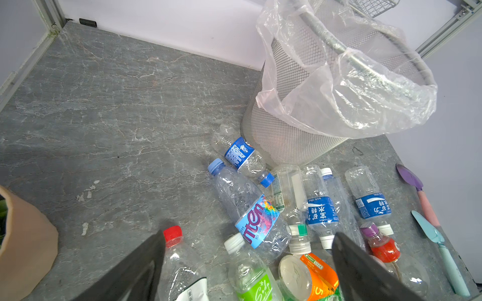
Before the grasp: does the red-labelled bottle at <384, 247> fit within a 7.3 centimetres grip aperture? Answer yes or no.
yes
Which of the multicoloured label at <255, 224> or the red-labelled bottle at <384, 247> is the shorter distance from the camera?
the multicoloured label
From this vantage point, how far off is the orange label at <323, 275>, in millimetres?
~284 millimetres
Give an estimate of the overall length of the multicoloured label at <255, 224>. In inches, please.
~3.0 inches
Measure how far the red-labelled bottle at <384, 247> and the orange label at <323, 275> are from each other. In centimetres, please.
~19.7 centimetres
